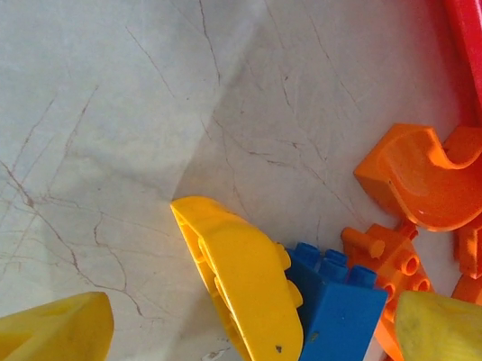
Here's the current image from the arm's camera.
Question: Please state the horizontal and vertical adjustment that aligns the gripper's axis with the blue brick located at (336,311). Report lengths in cm.
Answer: 3 right, then 2 down

Question: Depth estimate for the yellow brick located at (236,284), please. Report lengths in cm. Just the number.
Answer: 10

